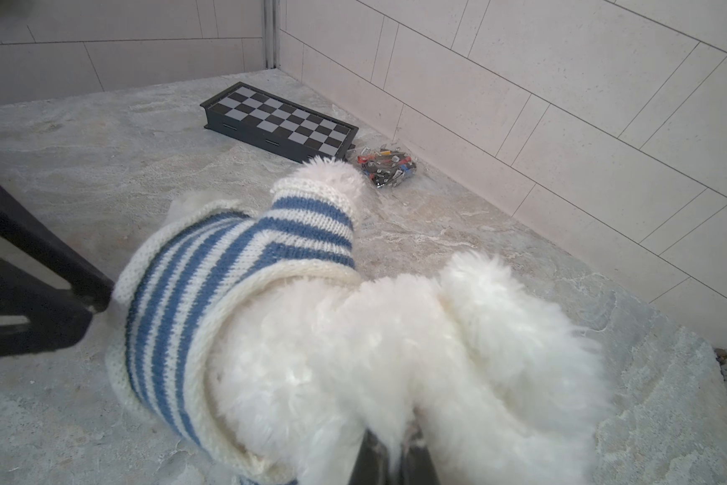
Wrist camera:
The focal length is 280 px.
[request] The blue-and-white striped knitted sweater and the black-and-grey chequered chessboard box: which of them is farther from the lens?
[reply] The black-and-grey chequered chessboard box
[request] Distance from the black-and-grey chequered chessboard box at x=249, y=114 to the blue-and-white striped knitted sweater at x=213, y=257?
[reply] About 470 mm
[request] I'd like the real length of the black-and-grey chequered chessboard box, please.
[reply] About 250 mm
